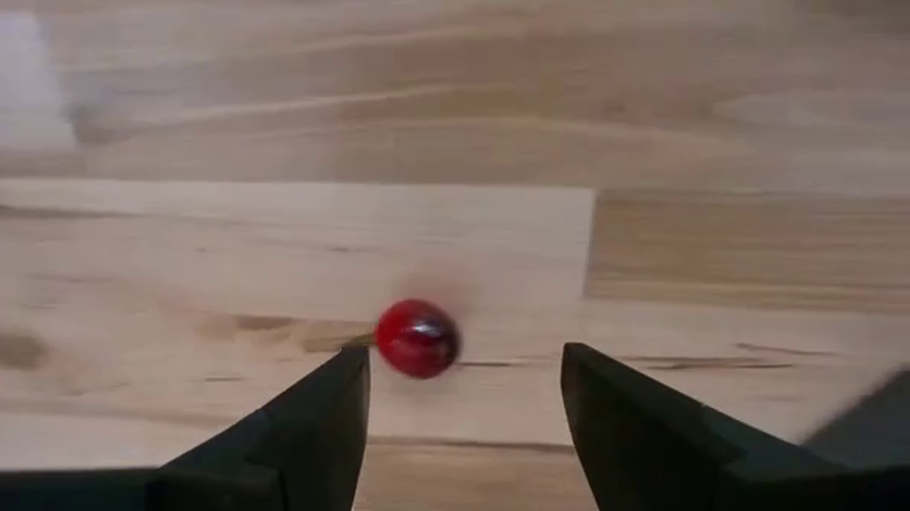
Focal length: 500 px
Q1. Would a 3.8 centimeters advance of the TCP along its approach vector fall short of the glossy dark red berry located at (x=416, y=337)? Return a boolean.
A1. false

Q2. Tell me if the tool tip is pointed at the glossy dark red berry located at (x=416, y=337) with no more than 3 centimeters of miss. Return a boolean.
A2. true

